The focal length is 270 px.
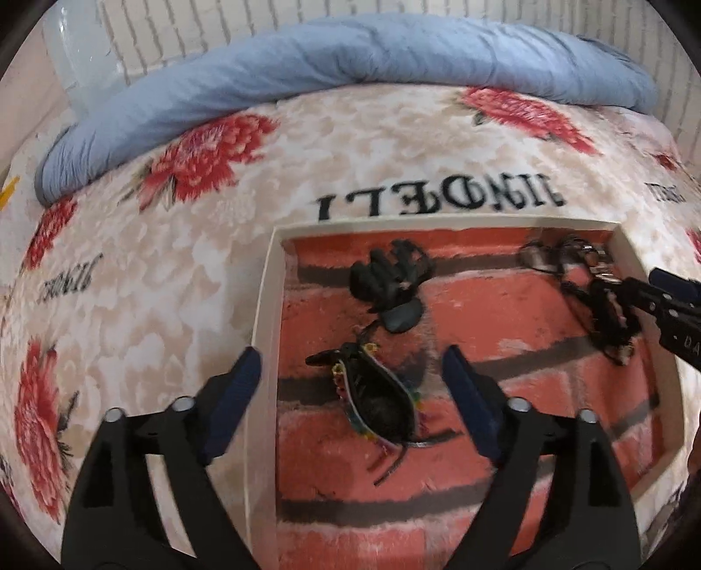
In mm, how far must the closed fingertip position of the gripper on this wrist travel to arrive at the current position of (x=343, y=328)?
41

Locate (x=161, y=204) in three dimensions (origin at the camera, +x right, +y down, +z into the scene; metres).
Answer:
(-0.248, -0.098, 0.283)

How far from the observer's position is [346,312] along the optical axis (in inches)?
7.00

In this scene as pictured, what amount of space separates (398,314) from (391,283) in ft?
0.112

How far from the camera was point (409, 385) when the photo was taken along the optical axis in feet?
0.487

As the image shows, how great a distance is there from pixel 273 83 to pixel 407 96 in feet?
0.806

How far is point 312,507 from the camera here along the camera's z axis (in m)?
0.111

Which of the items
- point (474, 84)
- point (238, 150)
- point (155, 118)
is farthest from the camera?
point (474, 84)

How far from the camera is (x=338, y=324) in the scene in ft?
0.569

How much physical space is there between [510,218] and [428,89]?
0.386m

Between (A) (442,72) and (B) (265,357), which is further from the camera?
(A) (442,72)

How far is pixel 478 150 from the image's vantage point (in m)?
0.274

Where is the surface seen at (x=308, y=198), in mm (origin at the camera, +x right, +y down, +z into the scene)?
(-40, -76, 248)

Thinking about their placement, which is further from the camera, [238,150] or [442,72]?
[442,72]

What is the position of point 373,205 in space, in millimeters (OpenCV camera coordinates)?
(21, -65, 234)

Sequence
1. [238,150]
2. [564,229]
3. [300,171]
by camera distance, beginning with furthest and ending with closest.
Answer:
[238,150] > [300,171] > [564,229]

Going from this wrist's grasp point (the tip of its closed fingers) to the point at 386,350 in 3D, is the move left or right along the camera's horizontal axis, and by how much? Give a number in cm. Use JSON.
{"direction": "right", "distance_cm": 2.3}

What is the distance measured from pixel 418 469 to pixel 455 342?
0.270 feet

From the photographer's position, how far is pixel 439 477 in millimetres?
116

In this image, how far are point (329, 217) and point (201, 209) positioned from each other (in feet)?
0.499

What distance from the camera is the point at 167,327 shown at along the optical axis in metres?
0.183

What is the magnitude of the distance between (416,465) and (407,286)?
10.2 centimetres

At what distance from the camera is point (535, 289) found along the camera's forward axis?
0.570 feet

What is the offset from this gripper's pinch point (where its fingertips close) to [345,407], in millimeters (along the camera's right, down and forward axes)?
(-3, 39, 13)

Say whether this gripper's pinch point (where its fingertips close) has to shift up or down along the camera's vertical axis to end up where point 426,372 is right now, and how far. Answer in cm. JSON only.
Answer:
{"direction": "down", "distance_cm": 2.1}

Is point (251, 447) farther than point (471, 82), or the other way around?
point (471, 82)

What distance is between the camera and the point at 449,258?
0.194 m
